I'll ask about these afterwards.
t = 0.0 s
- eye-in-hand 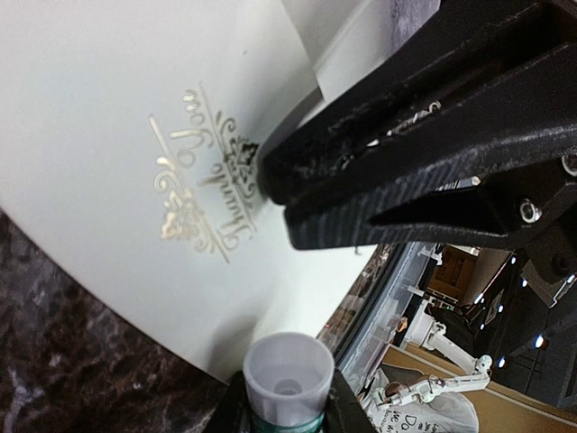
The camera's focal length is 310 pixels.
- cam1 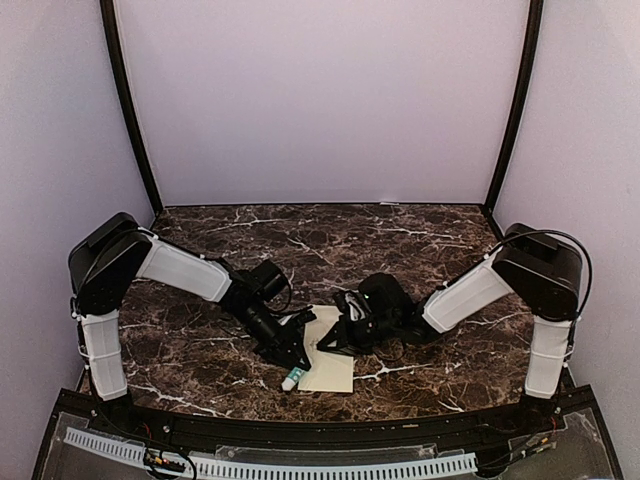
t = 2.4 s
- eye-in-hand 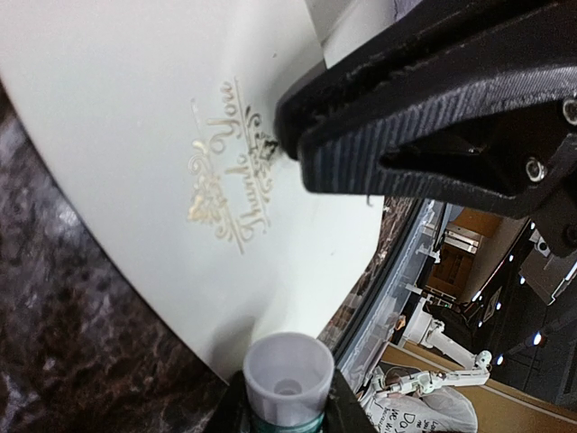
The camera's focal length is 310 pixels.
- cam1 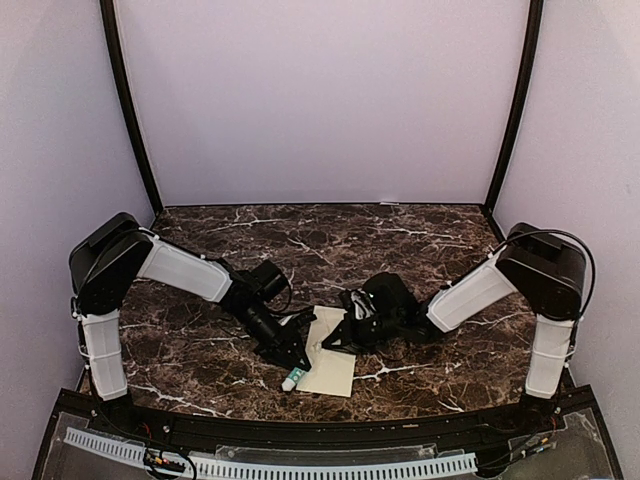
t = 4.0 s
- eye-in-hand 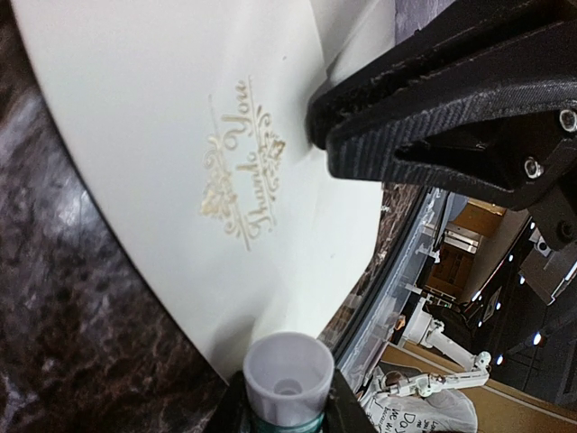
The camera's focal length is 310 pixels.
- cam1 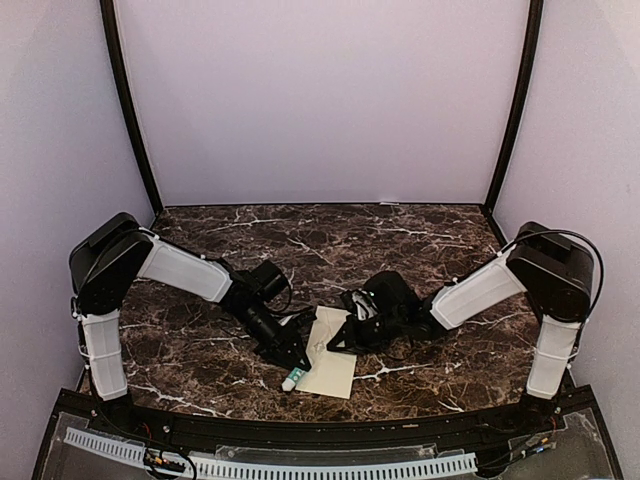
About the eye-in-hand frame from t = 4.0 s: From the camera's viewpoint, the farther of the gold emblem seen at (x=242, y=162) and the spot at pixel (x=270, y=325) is the spot at pixel (x=270, y=325).
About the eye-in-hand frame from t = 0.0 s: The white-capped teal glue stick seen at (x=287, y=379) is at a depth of 7.5 cm.
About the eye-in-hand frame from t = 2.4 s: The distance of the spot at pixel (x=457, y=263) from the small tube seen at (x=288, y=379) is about 548.9 cm.
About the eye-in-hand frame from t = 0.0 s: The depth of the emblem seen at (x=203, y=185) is 5.2 cm.
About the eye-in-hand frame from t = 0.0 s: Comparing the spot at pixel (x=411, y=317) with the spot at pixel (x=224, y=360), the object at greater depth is the spot at pixel (x=411, y=317).
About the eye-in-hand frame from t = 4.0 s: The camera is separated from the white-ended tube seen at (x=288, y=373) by 7.4 cm.
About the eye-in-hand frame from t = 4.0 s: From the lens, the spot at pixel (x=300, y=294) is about 10.5 cm away.
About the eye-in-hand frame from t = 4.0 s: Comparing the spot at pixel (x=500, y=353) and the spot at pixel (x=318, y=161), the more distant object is the spot at pixel (x=500, y=353).
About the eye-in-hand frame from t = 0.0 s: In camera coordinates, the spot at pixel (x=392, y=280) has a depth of 28.1 cm.
